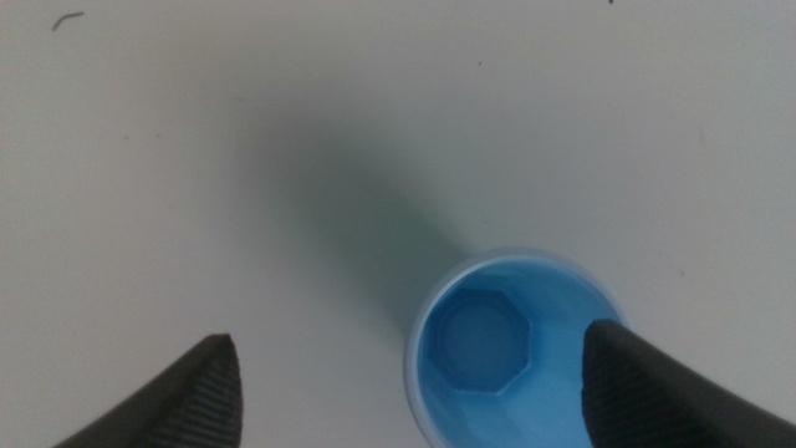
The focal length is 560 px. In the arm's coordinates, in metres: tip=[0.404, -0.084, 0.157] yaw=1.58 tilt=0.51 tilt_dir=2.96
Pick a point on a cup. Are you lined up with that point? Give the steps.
Cup: pixel (510, 349)
Spot straight below the gripper: (379, 336)
Offset right in the picture ~ 0.058 m
Offset up in the picture ~ -0.008 m
Picture right, in the arm's axes = (cos(yaw), sin(yaw)) = (cos(1.58), sin(1.58)) = (-0.009, 1.000)
Picture up, in the arm's axes = (-sin(yaw), cos(yaw)) = (-1.000, -0.009)
Move = offset right * picture right + offset up * picture up = 0.058 * (-0.009, 1.000) + (-0.008) * (-1.000, -0.009) = (0.007, 0.058) m
Target = tip + move = (0.404, -0.084) + (0.007, 0.058) = (0.411, -0.026) m
Distance to move = sqrt(0.007**2 + 0.058**2) = 0.058 m
Lined up (within 0.02 m)? 0.058 >= 0.02, so no
